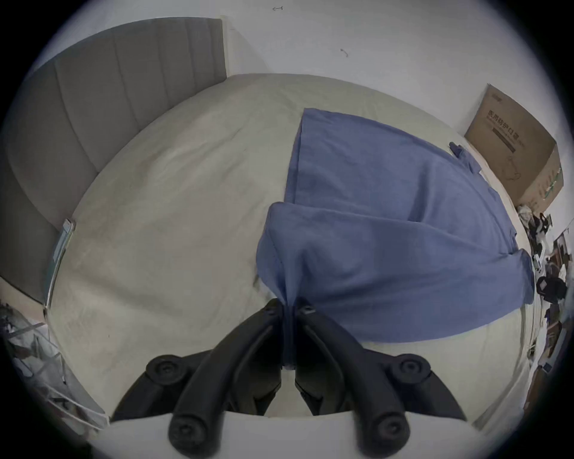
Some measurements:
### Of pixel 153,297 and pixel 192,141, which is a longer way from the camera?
pixel 192,141

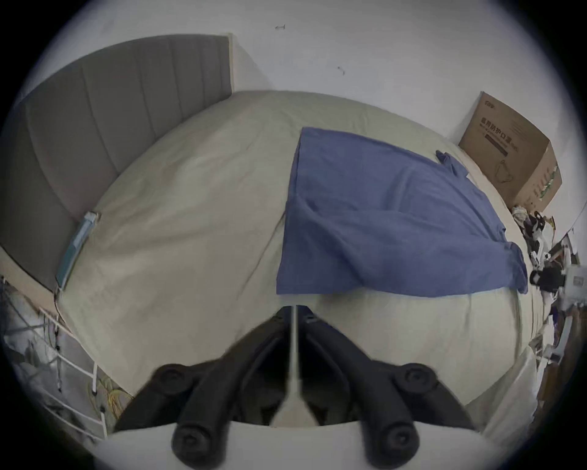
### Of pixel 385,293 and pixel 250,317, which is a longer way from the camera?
pixel 385,293

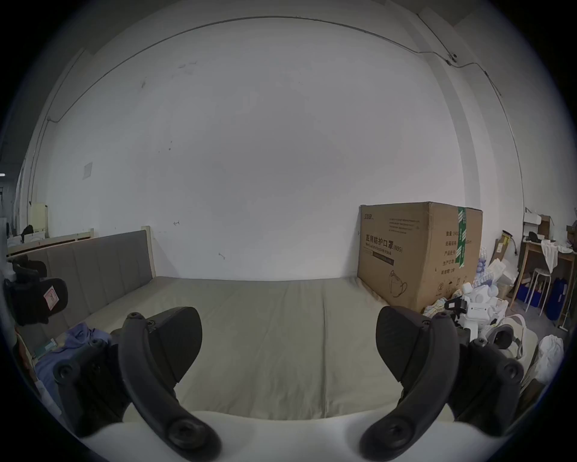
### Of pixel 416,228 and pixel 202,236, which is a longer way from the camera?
pixel 202,236

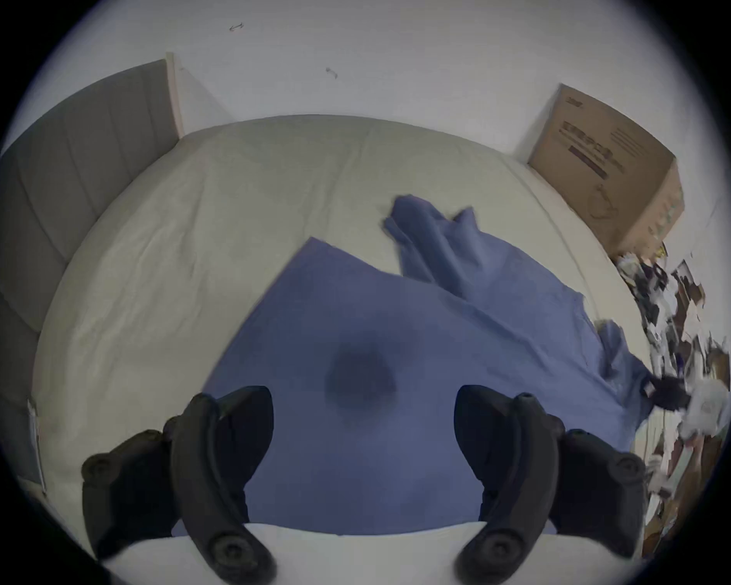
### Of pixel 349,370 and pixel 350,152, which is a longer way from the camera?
pixel 350,152

